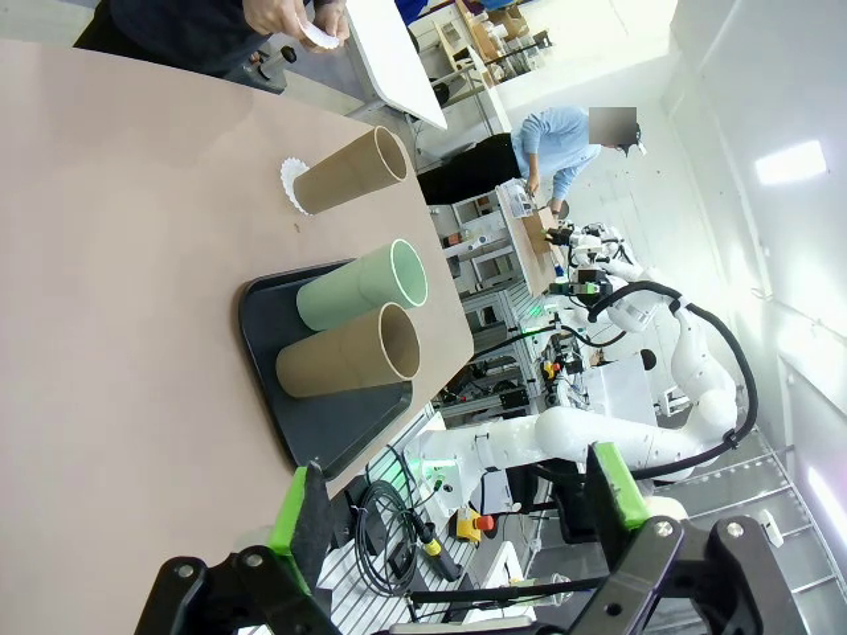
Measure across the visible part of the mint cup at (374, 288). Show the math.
Actual size ≈ 17.4 cm
Endpoints: (304, 320), (423, 266)
Apparent size = √((423 − 304)² + (320 − 266)²) = 131 px
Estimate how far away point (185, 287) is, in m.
0.464
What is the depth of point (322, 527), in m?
0.130
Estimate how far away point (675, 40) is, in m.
3.845
